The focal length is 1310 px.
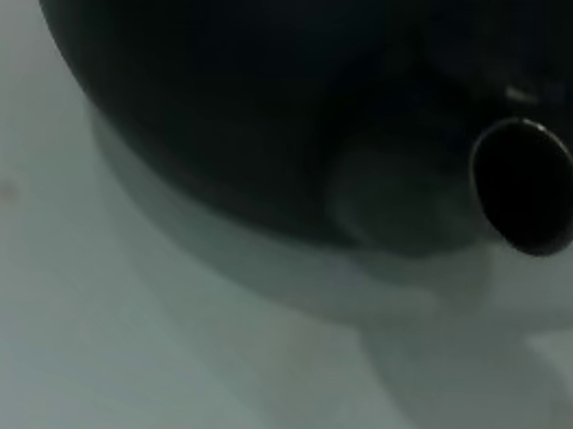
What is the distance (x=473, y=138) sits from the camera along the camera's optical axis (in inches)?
6.79

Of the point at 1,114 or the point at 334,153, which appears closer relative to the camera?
the point at 334,153

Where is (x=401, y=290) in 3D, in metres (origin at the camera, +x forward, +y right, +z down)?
(0.266, 0.023, 0.015)

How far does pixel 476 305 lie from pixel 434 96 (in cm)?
8.5

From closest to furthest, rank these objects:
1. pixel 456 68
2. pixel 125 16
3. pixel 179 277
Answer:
pixel 456 68, pixel 125 16, pixel 179 277

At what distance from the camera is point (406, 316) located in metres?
0.262

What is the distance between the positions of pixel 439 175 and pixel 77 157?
0.118 m

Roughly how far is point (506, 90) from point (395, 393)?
88 mm

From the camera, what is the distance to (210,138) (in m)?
0.226

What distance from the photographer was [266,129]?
21.9 cm

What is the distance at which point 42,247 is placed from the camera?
0.852 feet

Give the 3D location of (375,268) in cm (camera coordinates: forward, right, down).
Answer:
(26.8, 1.8, 1.1)

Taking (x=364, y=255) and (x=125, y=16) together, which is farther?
(x=364, y=255)

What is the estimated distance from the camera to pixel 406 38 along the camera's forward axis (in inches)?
8.11

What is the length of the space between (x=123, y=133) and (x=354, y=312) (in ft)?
0.188

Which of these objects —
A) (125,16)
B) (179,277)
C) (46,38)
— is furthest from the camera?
(46,38)

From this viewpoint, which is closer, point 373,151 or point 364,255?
point 373,151

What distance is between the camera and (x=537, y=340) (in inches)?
10.36

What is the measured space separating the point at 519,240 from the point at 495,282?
0.360ft

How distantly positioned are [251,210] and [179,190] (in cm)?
3.6

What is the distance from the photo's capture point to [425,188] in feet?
0.598

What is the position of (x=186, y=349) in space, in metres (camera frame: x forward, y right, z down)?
(0.250, -0.019, 0.026)

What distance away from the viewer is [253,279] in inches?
10.33
